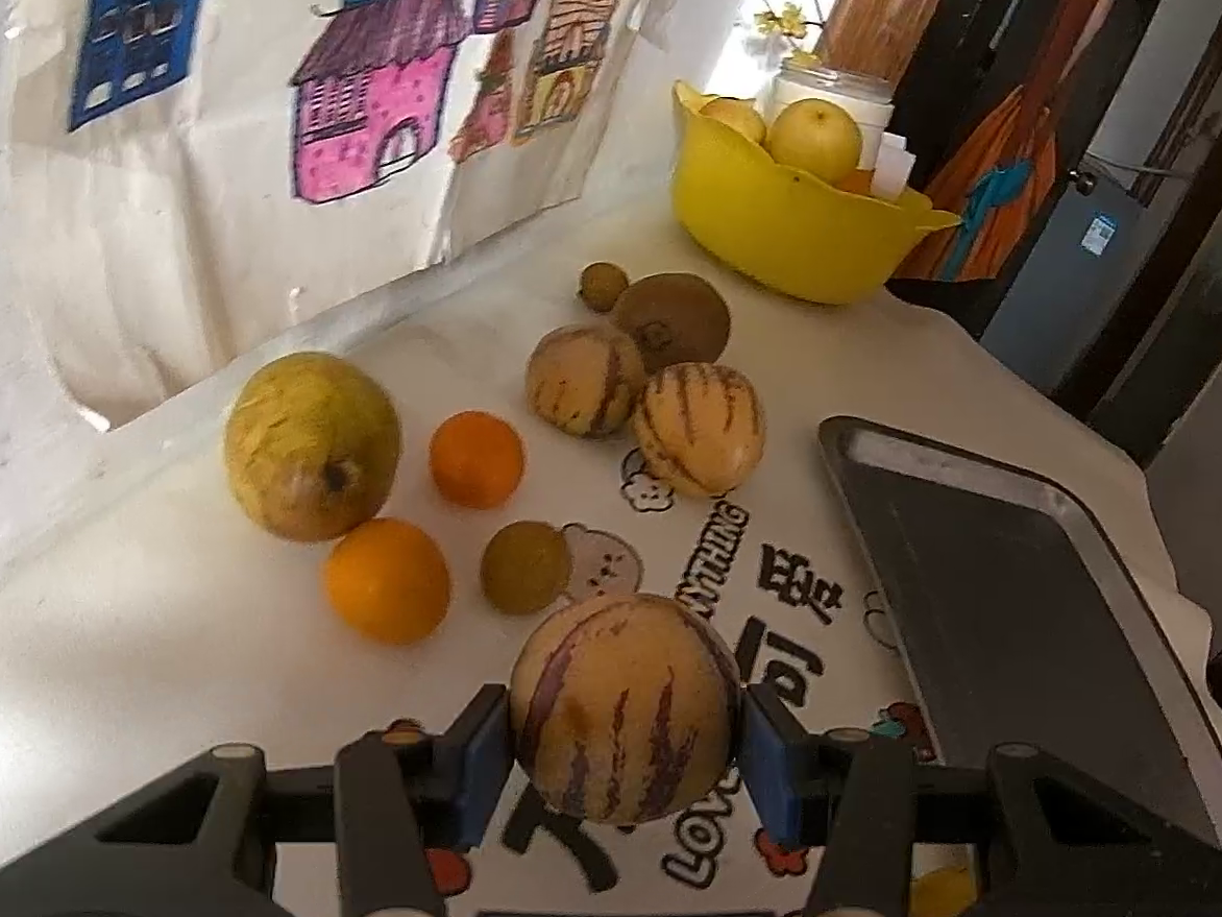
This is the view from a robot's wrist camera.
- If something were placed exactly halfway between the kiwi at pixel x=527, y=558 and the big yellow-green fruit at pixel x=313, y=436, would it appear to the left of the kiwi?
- Yes
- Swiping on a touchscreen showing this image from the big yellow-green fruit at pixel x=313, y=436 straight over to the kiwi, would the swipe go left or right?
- Right
